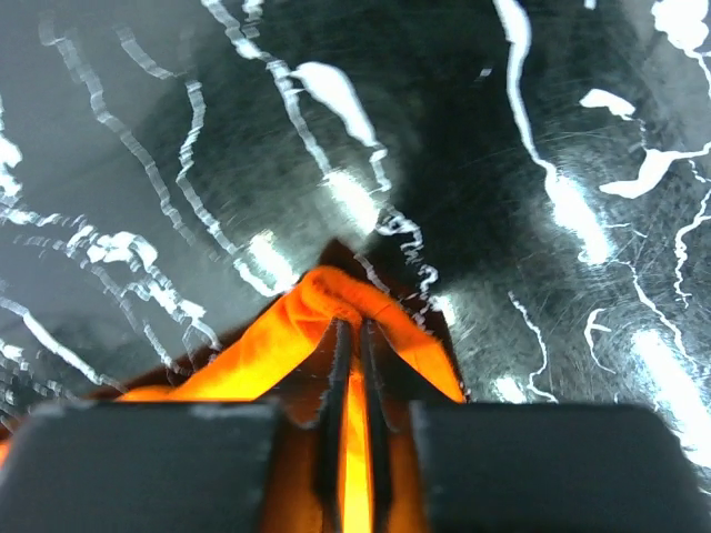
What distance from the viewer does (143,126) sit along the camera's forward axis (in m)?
0.133

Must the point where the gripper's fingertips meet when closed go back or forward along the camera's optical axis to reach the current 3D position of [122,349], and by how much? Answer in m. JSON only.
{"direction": "forward", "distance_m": 0.055}

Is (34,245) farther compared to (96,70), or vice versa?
(34,245)

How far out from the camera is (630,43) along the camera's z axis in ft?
0.299

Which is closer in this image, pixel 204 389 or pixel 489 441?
pixel 489 441

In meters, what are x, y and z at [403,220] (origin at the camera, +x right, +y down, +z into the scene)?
(0.013, -0.015, 0.128)

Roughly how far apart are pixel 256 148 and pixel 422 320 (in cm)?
7.7

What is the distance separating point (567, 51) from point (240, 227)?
0.105 meters

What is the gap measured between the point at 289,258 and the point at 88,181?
0.251ft

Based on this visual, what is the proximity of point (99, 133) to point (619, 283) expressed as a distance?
16.5 cm

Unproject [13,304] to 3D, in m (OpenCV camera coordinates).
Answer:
(-0.166, 0.016, 0.206)

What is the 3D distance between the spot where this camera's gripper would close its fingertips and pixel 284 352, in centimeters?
3.1

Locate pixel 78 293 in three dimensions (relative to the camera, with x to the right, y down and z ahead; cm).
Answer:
(-12.3, 1.0, 18.8)

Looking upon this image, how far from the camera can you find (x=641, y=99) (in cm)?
9.6

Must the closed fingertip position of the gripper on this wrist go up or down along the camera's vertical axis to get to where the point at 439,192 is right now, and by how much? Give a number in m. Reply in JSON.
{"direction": "up", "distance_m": 0.041}

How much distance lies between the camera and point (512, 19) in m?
0.094

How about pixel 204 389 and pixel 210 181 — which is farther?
pixel 204 389

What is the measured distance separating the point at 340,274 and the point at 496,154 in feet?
0.201

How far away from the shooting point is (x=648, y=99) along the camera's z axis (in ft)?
0.315

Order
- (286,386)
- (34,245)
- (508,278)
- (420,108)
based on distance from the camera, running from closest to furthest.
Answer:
1. (286,386)
2. (420,108)
3. (508,278)
4. (34,245)

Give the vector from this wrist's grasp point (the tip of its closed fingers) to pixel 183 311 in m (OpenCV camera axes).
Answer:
(-0.070, -0.003, 0.028)

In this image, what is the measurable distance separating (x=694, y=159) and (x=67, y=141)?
0.182 metres

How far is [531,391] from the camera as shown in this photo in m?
0.154

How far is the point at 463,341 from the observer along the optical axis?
0.149 metres

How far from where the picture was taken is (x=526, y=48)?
0.316ft

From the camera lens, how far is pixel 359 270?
143 mm

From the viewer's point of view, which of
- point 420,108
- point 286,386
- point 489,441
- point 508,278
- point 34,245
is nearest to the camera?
point 489,441
